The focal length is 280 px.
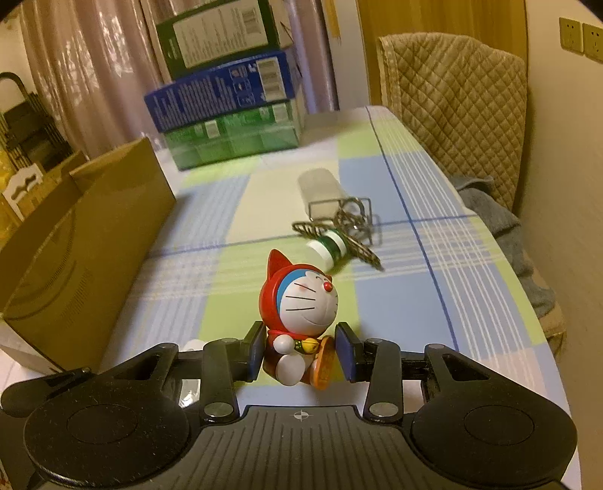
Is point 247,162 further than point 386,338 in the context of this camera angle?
Yes

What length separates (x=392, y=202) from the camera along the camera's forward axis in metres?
0.334

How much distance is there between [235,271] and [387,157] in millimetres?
300

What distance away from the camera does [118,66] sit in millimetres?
1073

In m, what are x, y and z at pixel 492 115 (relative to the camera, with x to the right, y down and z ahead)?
(0.492, -0.371, 0.526)

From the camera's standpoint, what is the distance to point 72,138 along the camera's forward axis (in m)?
1.353

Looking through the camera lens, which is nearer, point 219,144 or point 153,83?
point 219,144

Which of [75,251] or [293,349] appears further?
[75,251]

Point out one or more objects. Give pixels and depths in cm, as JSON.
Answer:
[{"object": "red-hooded cat figurine", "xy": [303, 302], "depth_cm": 12.8}]

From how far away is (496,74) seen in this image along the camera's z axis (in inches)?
17.81

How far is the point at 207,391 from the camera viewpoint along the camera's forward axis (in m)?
0.064

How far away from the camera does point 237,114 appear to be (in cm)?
44.9

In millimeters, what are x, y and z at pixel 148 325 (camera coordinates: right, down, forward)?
(-164, 70, 269)

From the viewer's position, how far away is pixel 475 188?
59.4 cm

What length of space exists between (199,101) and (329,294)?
1.530 ft

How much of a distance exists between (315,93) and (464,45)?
0.999 m

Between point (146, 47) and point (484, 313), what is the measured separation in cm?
174.6

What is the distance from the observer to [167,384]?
6.9 cm
